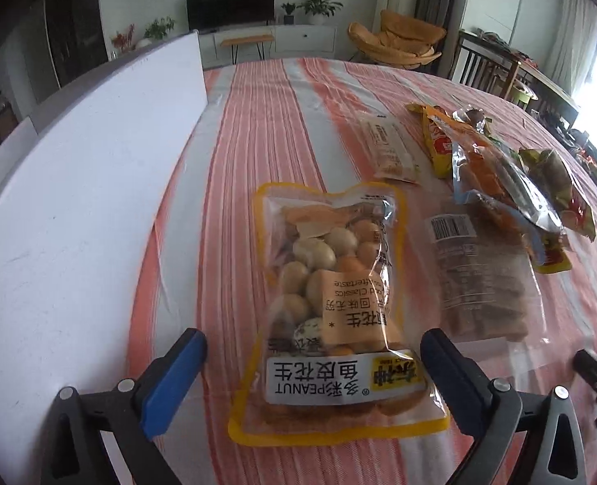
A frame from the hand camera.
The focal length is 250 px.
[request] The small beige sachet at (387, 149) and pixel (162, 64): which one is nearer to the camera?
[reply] pixel (162, 64)
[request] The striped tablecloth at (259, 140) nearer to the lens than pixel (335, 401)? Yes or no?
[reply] No.
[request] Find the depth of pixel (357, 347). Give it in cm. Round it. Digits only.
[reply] 9
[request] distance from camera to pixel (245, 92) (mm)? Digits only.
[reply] 288
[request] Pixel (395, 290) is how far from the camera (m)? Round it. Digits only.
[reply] 0.13
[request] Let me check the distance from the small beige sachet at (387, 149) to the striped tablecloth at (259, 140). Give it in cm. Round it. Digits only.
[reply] 11
